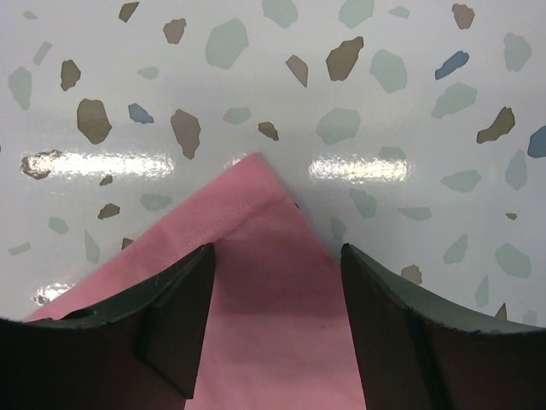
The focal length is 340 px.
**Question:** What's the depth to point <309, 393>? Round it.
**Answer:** 16 centimetres

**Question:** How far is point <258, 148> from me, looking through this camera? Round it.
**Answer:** 15 centimetres

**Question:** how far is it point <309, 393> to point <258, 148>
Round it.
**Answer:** 12 centimetres

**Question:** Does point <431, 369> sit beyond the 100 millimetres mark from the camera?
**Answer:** no

